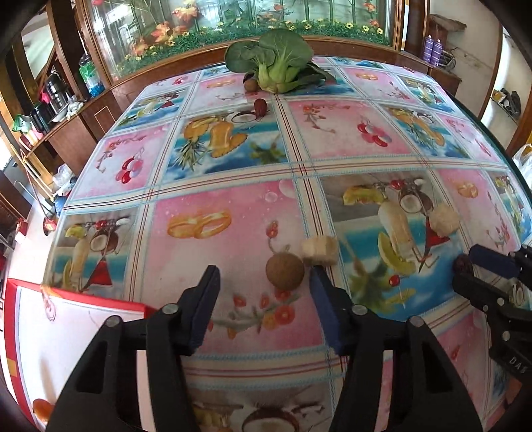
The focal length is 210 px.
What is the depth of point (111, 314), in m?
0.108
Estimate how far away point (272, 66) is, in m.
0.228
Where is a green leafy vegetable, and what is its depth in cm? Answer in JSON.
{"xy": [279, 59], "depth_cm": 22.0}
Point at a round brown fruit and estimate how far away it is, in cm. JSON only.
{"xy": [285, 269], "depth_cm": 11.1}
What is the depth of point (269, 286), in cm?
12.4
